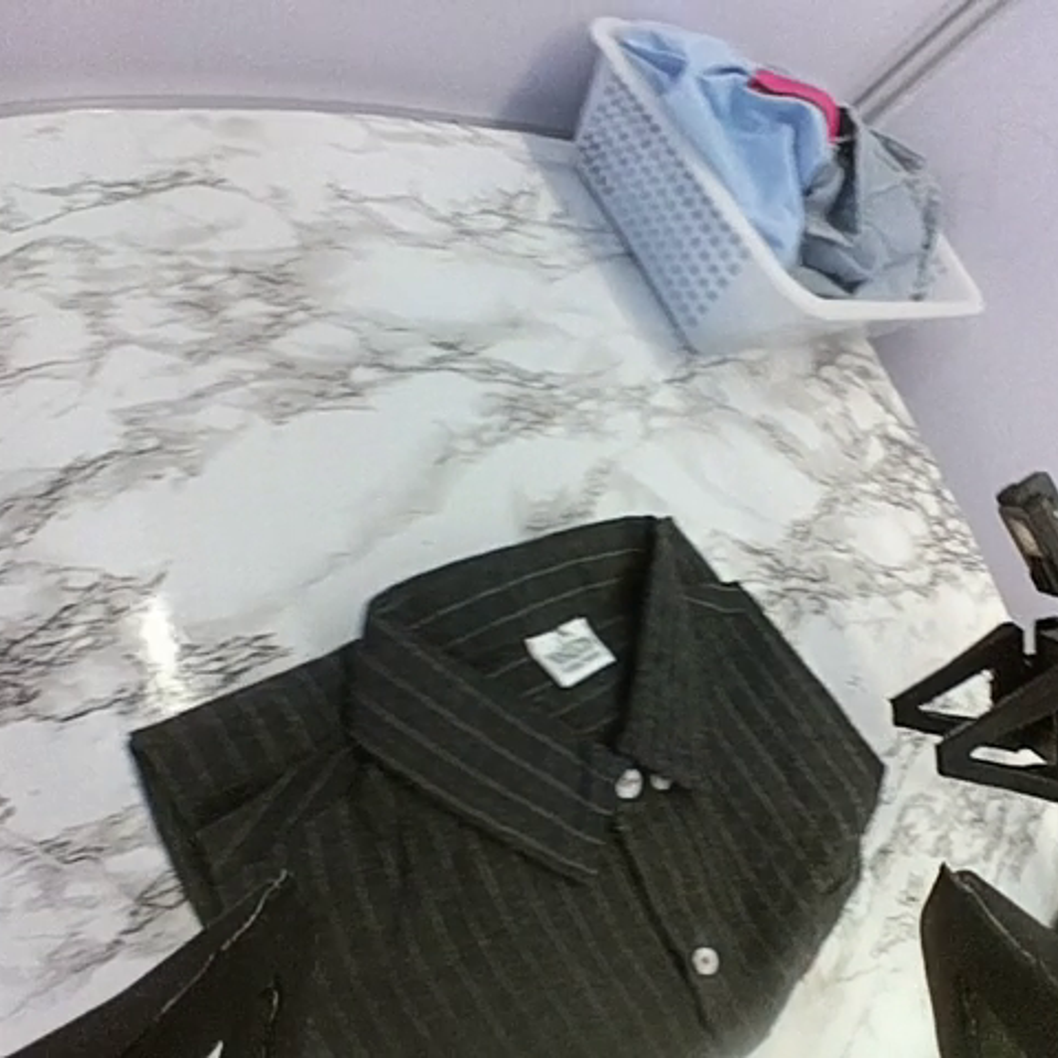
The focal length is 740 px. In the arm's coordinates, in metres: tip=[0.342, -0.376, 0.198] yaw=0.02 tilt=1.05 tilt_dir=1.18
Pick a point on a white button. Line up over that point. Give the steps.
White button: at (708, 959)
Where the gripper would land: (342, 905)
Error right in the image ≈ 0.143 m
Error up in the image ≈ -0.020 m
Image right, in the arm's axes = (cos(yaw), sin(yaw)) = (cos(0.02), sin(0.02)) = (1.000, 0.020)
Image up, in the arm's axes = (-sin(yaw), cos(yaw)) = (-0.020, 1.000)
Move = error right × image right + error up × image up = 0.143 × (1.000, 0.020) + (-0.020) × (-0.020, 1.000) = (0.143, -0.017) m
New position = tip + move = (0.342, -0.376) + (0.143, -0.017) = (0.485, -0.393) m
Distance to move = √(0.143² + (-0.017)²) = 0.144 m
Lined up already (within 0.02 m)? 0.144 ≥ 0.02, so no
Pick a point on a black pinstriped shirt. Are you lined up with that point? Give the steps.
Black pinstriped shirt: at (605, 865)
Where the gripper would land: (342, 905)
Error right in the image ≈ 0.093 m
Error up in the image ≈ 0.019 m
Image right, in the arm's axes = (cos(yaw), sin(yaw)) = (cos(0.02), sin(0.02)) = (1.000, 0.020)
Image up, in the arm's axes = (-sin(yaw), cos(yaw)) = (-0.020, 1.000)
Move = error right × image right + error up × image up = 0.093 × (1.000, 0.020) + 0.019 × (-0.020, 1.000) = (0.093, 0.021) m
New position = tip + move = (0.342, -0.376) + (0.093, 0.021) = (0.435, -0.355) m
Distance to move = √(0.093² + 0.021²) = 0.095 m
Lined up (within 0.02 m)? 0.095 ≥ 0.02, so no
